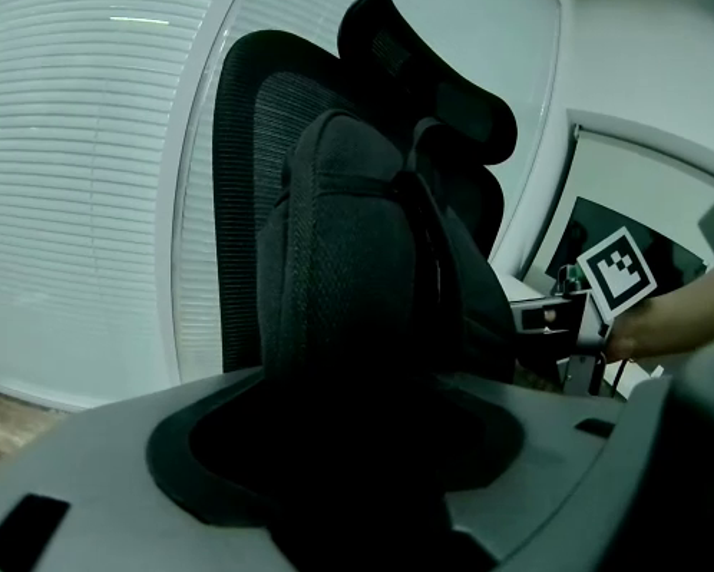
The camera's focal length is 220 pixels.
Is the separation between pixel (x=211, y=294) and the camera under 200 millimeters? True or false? False.
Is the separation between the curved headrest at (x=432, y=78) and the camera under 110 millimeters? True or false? False.
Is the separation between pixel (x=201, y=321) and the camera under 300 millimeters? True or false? False.
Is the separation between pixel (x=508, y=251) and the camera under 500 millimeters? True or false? False.
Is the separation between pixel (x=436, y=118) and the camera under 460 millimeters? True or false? True.
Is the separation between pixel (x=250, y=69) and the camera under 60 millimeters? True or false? False.
